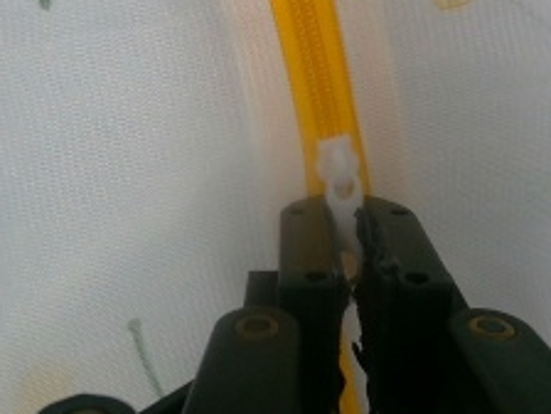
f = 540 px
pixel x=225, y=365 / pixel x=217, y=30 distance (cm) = 8.7
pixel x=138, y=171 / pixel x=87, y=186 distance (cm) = 1.2
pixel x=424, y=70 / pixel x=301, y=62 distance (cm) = 3.8
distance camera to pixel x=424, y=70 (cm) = 13.1
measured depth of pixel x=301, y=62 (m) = 0.109
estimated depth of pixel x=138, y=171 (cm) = 12.8
